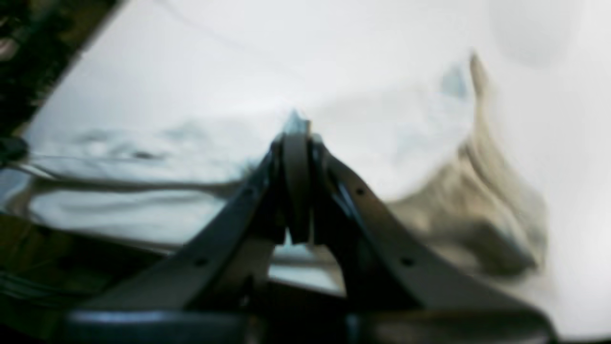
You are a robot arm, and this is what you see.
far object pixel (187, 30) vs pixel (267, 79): Pixel (187, 30)
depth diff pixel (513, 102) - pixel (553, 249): 63 mm
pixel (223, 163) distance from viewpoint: 337 mm
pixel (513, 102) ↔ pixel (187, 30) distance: 584 mm
